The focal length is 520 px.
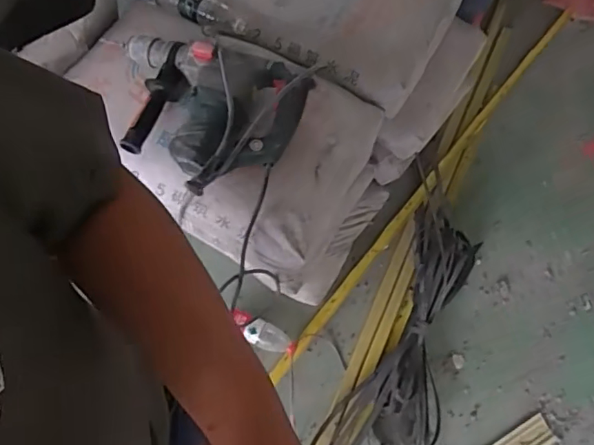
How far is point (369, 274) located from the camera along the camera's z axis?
143.8 cm

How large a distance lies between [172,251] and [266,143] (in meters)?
0.50

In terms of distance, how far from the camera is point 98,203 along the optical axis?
0.35 meters

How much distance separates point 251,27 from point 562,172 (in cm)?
100.2

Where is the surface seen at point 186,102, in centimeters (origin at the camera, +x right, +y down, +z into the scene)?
(-19.9, -21.9, 94.5)

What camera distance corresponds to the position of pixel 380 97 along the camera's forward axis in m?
1.03

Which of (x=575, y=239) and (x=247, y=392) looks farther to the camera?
(x=575, y=239)

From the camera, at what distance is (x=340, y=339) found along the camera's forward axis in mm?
1381

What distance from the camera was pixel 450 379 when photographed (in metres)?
1.34

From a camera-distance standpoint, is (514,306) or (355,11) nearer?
(355,11)

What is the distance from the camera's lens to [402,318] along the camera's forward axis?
4.506 ft

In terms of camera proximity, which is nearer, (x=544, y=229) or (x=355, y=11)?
(x=355, y=11)

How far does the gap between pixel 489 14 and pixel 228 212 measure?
1148 mm

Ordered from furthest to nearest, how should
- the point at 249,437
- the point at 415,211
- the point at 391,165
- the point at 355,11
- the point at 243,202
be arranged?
the point at 415,211
the point at 391,165
the point at 355,11
the point at 243,202
the point at 249,437

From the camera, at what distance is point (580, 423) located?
1.31 meters

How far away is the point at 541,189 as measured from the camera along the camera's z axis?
1.49m

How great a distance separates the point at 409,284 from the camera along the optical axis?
54.49 inches

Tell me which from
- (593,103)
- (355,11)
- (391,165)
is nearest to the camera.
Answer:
(355,11)

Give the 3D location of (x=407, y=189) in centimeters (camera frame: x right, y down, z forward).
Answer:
(31.2, -9.4, 145.5)

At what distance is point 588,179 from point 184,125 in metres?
1.22

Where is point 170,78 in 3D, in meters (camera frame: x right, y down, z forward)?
(-0.231, -0.266, 0.955)

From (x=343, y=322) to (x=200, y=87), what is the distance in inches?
29.93

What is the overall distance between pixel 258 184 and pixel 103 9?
57.5 cm
